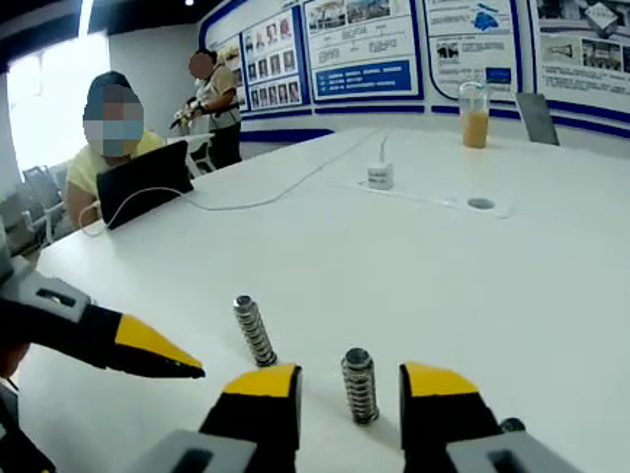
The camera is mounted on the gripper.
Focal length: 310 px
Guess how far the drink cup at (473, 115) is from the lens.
Estimated at 64.6 centimeters.
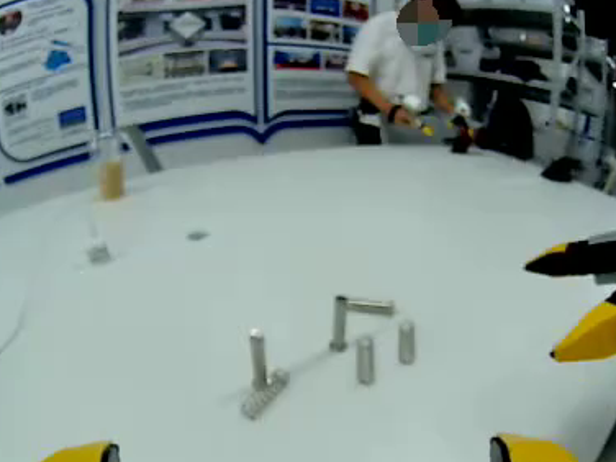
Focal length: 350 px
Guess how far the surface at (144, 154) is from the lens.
Estimated at 115.6 centimeters.
